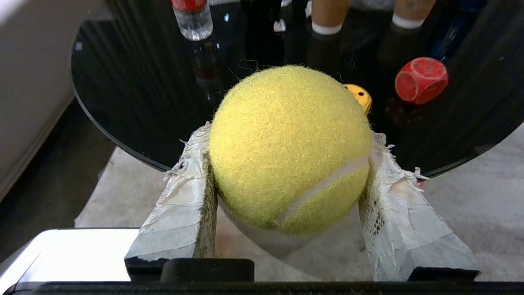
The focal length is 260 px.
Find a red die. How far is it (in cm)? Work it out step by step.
Pixel: (421, 80)
Opposite edges: (405, 64), (437, 96)
Span in the image = sqrt((437 - 405)**2 + (96 - 64)**2) = 45 px
Actual span ~ 6.6 cm
Depth = focal length * actual span / span in the image = 260 * 6.6 / 45 = 38.1 cm
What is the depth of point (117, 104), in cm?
42.9
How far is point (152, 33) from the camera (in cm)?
54.3
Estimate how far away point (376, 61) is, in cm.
45.3
